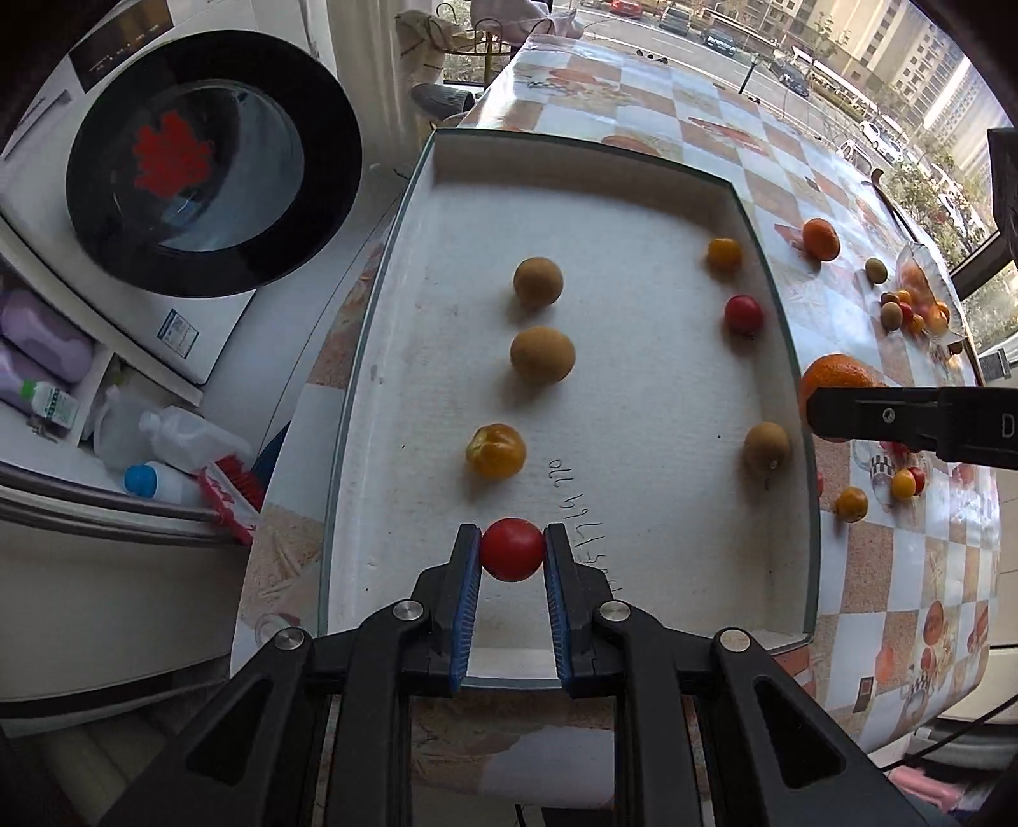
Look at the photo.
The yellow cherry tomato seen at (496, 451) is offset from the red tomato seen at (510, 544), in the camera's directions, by 1 centimetre to the left, 3 centimetres up and 4 centimetres forward.
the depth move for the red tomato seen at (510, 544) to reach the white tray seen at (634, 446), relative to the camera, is farther
